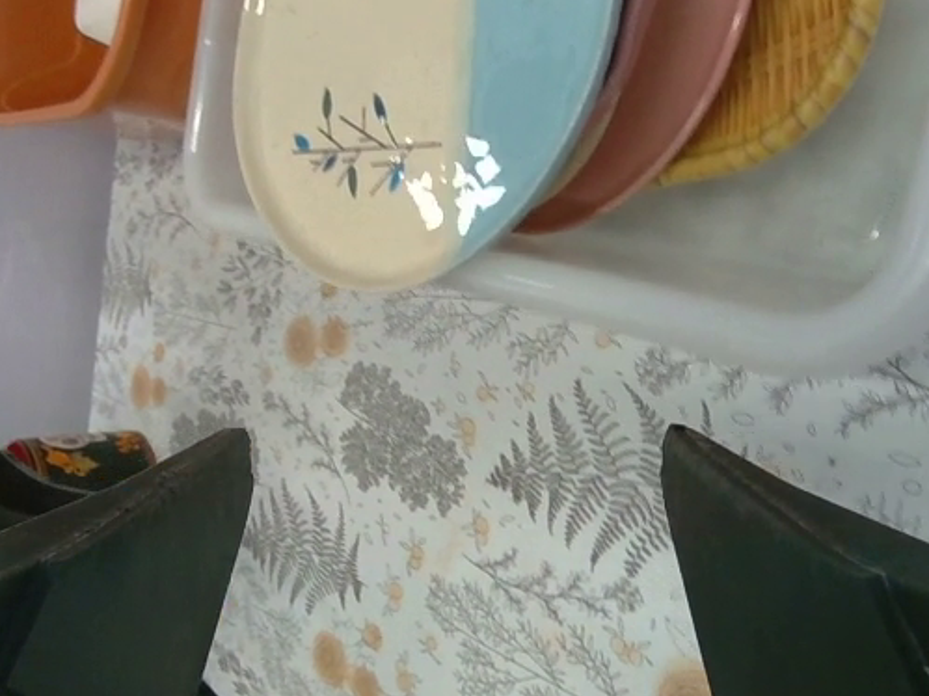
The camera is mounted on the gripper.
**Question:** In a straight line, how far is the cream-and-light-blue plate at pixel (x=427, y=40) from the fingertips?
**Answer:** 7.4 inches

